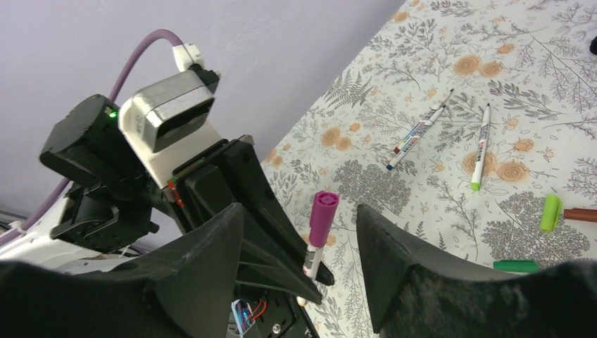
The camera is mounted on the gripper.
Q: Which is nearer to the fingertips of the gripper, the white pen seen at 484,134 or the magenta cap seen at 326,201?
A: The magenta cap
